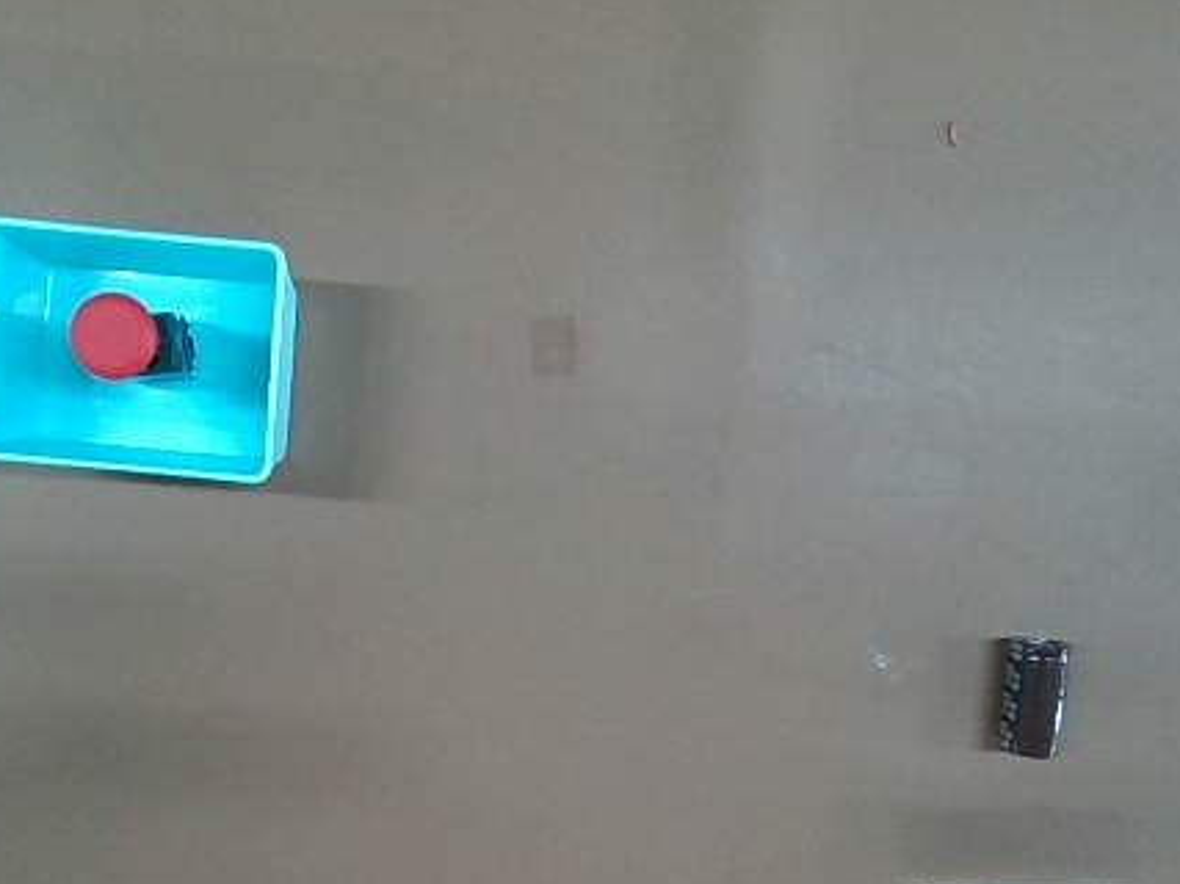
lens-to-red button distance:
474 millimeters
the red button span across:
38 millimeters
